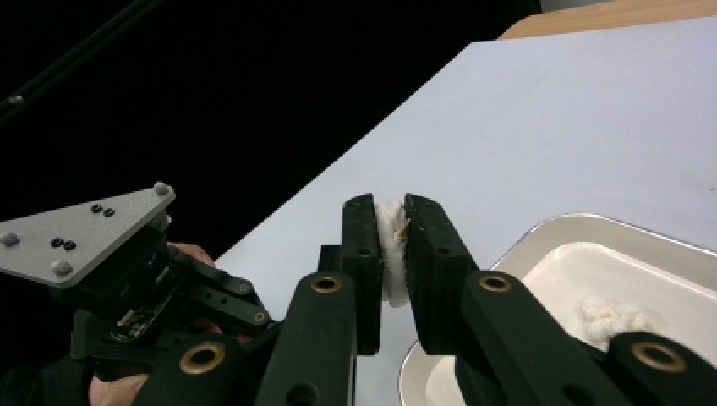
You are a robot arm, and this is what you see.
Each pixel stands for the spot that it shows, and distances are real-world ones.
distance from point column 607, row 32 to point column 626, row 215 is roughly 24.4 cm
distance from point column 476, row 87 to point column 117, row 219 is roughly 39.9 cm
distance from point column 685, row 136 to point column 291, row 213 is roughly 39.0 cm
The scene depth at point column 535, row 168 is 28.5 cm.
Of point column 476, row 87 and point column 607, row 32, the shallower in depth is point column 607, row 32.
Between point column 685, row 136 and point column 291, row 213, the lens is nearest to point column 685, row 136.
